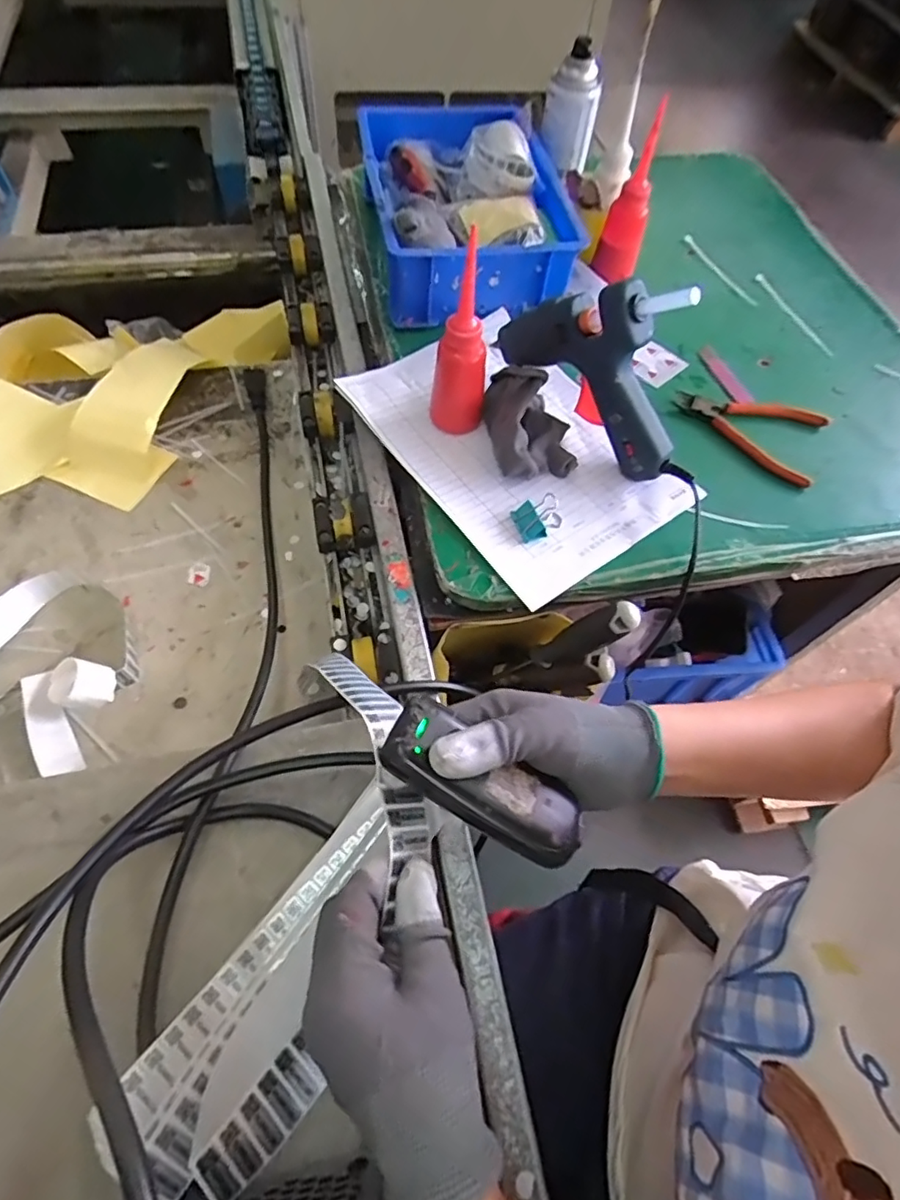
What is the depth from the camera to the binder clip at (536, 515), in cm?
48.4
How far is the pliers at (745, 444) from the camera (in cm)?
56.9
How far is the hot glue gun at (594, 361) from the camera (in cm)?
48.0
